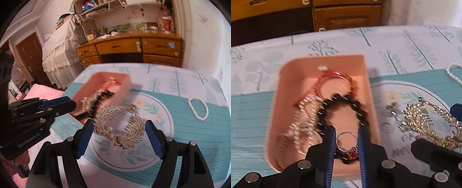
Say which is more distant from the camera: the pink box at (323, 59) or the red charm at (347, 146). I'd go with the pink box.
Not the pixel distance, the real one: how far is the pink box at (323, 59) from the red charm at (347, 146) (millimetres)? 136 mm or so.
How far from the spot at pixel (399, 157) is the spot at pixel (436, 166) (millimetres)? I get 102 mm.
Please tell me whether the spot at pixel (436, 166) or the spot at pixel (448, 89) is farther from the camera. The spot at pixel (448, 89) is farther.
At what distance from the camera does the spot at pixel (398, 150) appear (millimetres)? About 218 mm from the camera.
At what distance from the camera does the spot at pixel (399, 157) appear (millimetres)? 212 mm.
Of the two, the spot at pixel (350, 116) and the spot at pixel (384, 7), which one is farther back? The spot at pixel (384, 7), by depth.
